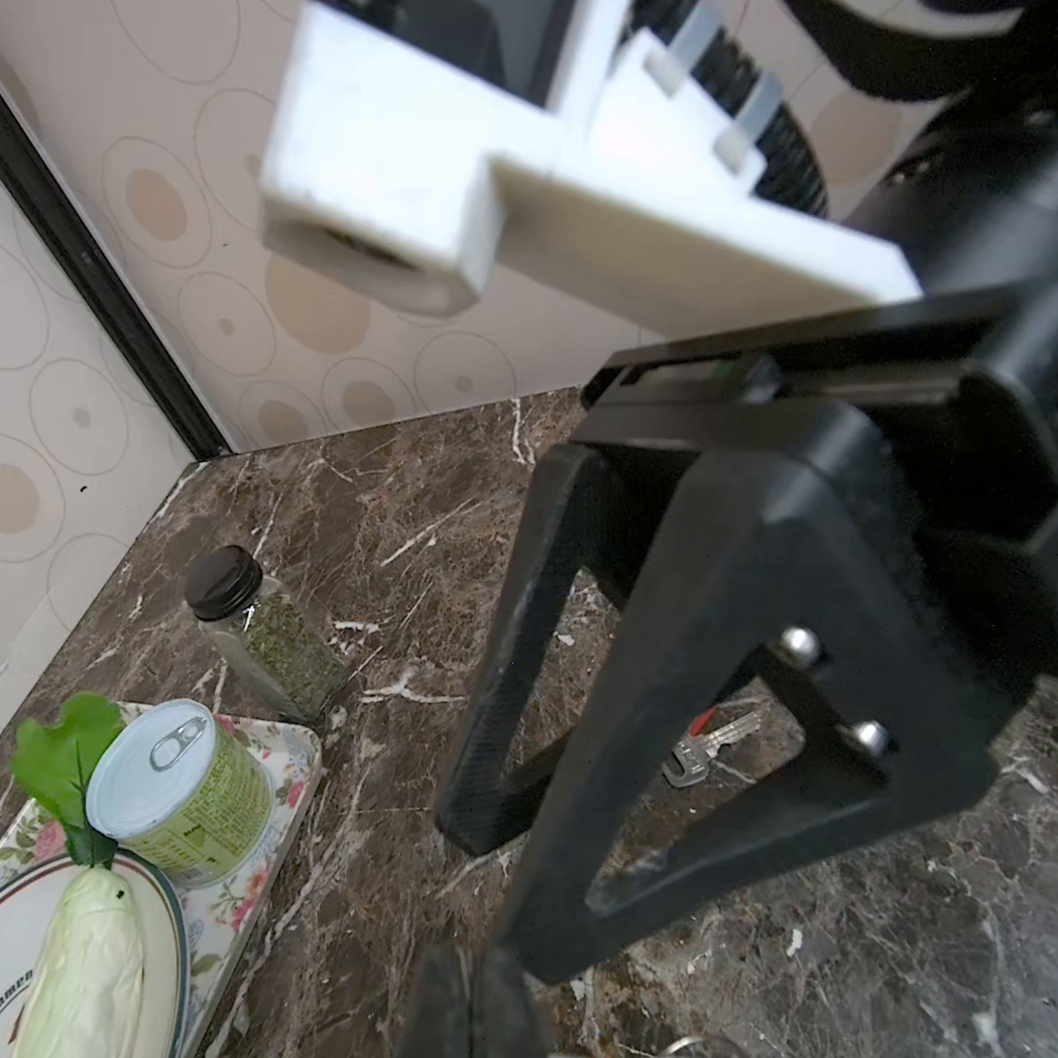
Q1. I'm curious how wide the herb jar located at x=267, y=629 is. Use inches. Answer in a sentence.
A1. To grasp the herb jar located at x=267, y=629, the gripper must open about 2.1 in.

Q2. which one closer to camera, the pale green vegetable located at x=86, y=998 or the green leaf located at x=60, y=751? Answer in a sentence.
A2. Comparing how far the pale green vegetable located at x=86, y=998 and the green leaf located at x=60, y=751 are from the camera, the nearer is the pale green vegetable.

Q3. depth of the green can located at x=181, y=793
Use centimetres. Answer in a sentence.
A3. From the viewpoint of this photo, the green can located at x=181, y=793 is 33.4 cm away.

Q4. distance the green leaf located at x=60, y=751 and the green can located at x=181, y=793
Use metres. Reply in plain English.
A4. Straight-line distance, the green leaf located at x=60, y=751 to the green can located at x=181, y=793: 0.071 m.

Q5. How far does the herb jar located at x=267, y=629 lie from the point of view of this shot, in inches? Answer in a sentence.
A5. From where the picture was taken, the herb jar located at x=267, y=629 is about 15.0 in away.

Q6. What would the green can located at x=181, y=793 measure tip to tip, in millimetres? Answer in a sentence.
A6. In real life, the green can located at x=181, y=793 is about 93 mm long.

